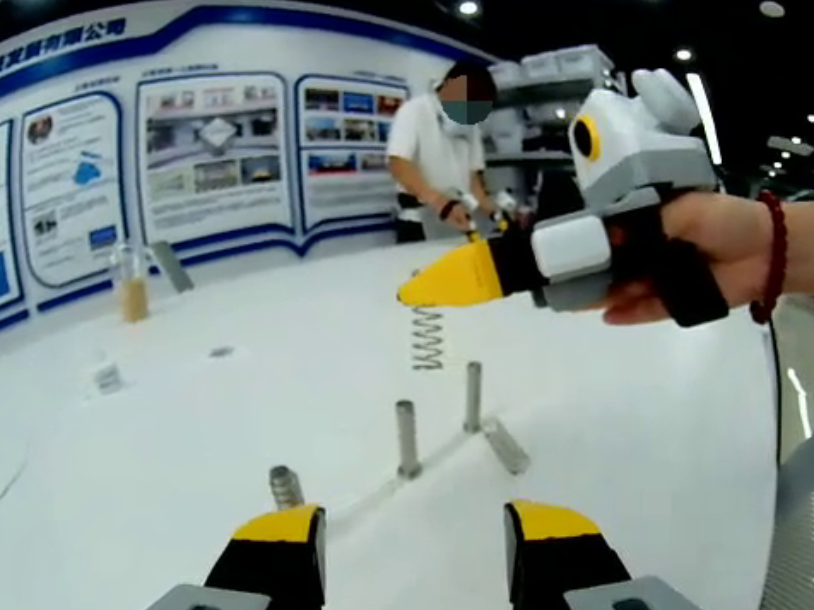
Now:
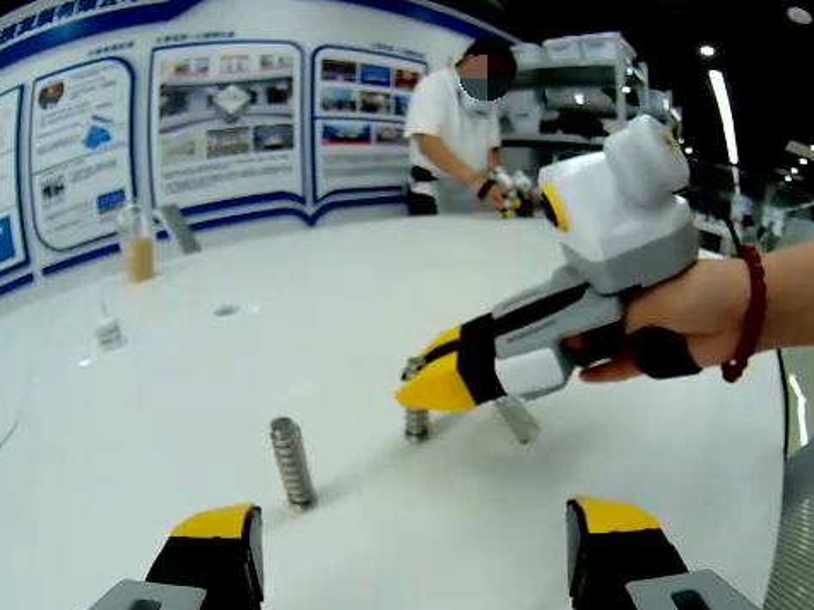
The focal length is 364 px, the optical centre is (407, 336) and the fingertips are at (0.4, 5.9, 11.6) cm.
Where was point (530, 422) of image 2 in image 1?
[520, 452]
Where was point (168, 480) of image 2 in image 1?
[175, 524]
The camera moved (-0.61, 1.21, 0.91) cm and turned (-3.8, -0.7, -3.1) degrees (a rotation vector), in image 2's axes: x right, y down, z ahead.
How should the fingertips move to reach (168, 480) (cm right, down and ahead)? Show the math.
Same point in image 1: (175, 524)
Lens distortion: too large to triangulate
Depth ≈ 18.5 cm
Right of the camera ≈ -15.5 cm
Down from the camera ≈ 9.4 cm
Offset = (right, down, depth) − fingertips = (-15.5, 9.4, 18.5) − (0.4, 5.9, 11.6) = (-15.9, 3.5, 6.9) cm
Would the fingertips close on that exact spot? no
